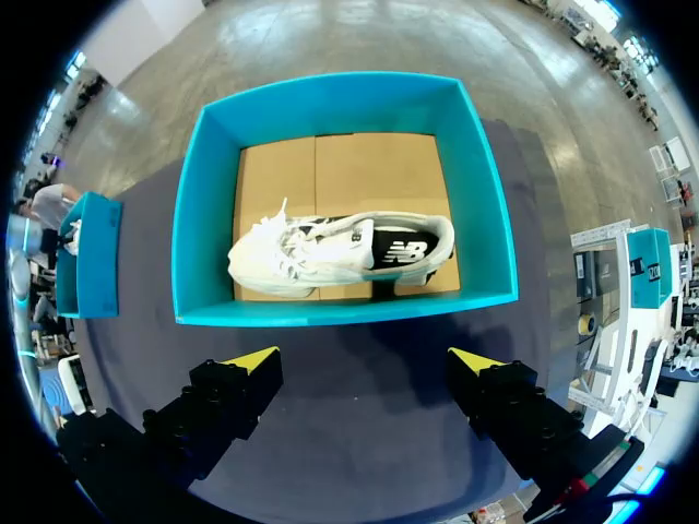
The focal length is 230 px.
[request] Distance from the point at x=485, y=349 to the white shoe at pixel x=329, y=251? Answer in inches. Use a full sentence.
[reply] The estimated distance from the point at x=485, y=349 to the white shoe at pixel x=329, y=251 is 11.8 in.
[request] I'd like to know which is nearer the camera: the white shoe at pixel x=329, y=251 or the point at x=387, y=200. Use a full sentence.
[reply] Of the two, the white shoe at pixel x=329, y=251 and the point at x=387, y=200, the one nearest the camera is the white shoe at pixel x=329, y=251.
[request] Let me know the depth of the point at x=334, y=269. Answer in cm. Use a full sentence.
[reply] From where the picture was taken, the point at x=334, y=269 is about 22.7 cm away.
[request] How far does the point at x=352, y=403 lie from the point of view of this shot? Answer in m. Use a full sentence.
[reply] Seen from the camera, the point at x=352, y=403 lies at a depth of 0.319 m.
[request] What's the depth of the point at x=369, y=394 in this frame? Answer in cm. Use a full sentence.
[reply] The point at x=369, y=394 has a depth from the camera of 32.0 cm.
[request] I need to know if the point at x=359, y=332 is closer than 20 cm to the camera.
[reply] no
